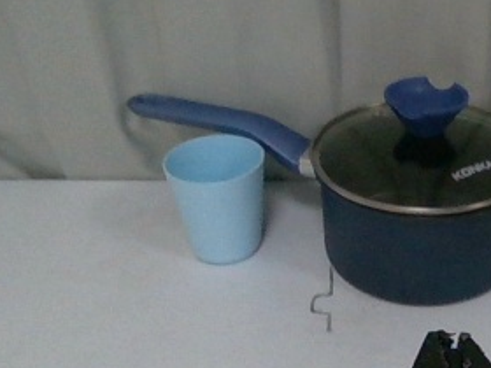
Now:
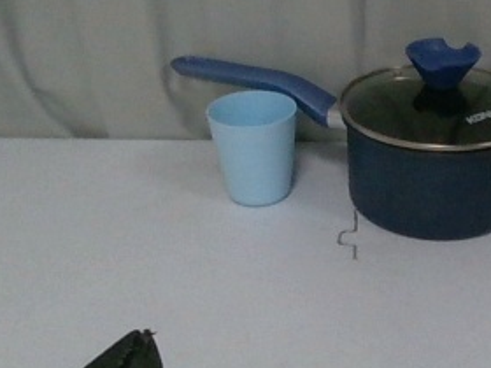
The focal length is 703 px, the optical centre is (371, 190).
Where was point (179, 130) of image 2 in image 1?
[142, 170]
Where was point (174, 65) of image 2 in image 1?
[130, 105]
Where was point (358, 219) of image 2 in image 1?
[334, 280]
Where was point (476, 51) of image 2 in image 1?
[463, 94]
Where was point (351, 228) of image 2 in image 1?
[326, 291]
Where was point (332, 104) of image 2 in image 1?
[304, 149]
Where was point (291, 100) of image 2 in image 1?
[259, 146]
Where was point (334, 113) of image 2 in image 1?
[306, 160]
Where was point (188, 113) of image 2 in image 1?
[150, 152]
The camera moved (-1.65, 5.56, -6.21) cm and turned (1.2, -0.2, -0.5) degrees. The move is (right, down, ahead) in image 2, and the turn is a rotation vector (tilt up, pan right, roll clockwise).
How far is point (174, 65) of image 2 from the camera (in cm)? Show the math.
In image 1: (130, 105)
Lens distortion: small
Without the rotation = (130, 105) rotated by (-1.2, 0.2, 0.5) degrees = (134, 118)
Disparity in y = 118 − 65 = 53 px
Pixels from centre = 118 − 190 = -72 px
Depth = (focal length × move down − pixels from centre × move ahead) / disparity = (703 × 5.56 − (-72) × (-6.21)) / 53 = (3908.68 − 447.12) / 53 = 3461.56 / 53 = 65.3 cm
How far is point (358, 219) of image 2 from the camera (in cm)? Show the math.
In image 1: (334, 280)
Lens distortion: small
Without the rotation = (334, 280) rotated by (-1.2, 0.2, 0.5) degrees = (336, 295)
Disparity in y = 295 − 219 = 76 px
Pixels from centre = 295 − 190 = 105 px
Depth = (focal length × move down − pixels from centre × move ahead) / disparity = (703 × 5.56 − 105 × (-6.21)) / 76 = (3908.68 − (-652.05)) / 76 = 4560.73 / 76 = 60.0 cm
